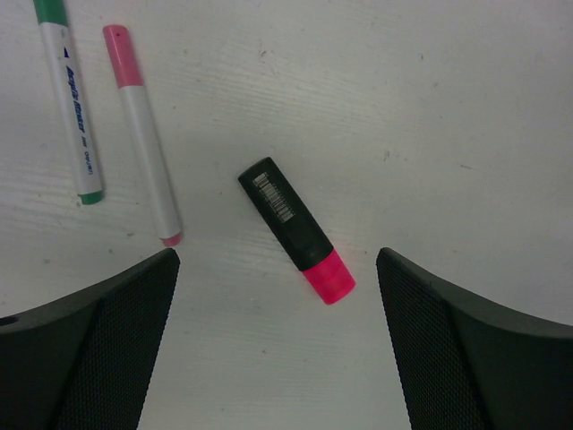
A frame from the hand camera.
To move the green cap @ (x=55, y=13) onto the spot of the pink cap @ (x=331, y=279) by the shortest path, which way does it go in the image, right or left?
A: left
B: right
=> B
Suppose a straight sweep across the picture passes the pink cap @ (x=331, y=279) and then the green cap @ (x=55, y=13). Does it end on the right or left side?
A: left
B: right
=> A
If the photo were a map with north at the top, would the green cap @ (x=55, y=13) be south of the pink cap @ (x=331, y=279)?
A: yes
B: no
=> B
